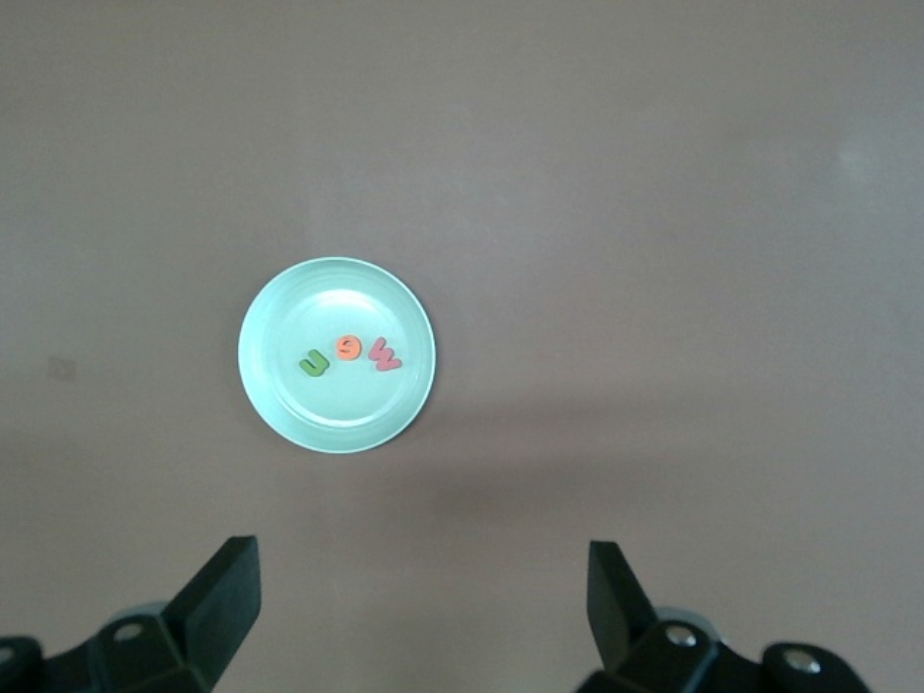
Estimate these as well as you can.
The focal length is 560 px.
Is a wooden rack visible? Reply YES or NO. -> NO
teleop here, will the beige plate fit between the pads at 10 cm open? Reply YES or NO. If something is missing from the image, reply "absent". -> absent
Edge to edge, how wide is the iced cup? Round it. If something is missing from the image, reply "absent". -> absent
